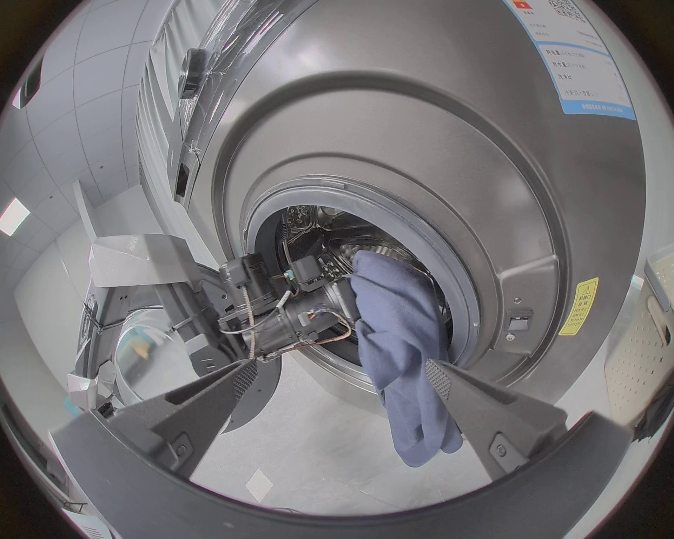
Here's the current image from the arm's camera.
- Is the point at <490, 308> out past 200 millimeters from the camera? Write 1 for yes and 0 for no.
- 0
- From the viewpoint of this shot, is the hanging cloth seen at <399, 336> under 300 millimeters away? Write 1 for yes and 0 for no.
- 1
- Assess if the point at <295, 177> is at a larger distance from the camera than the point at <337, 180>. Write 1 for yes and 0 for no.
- 1
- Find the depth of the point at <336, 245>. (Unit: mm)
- approx. 572 millimeters
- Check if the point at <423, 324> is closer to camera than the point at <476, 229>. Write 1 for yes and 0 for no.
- 0
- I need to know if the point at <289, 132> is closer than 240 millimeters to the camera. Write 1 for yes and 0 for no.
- 1
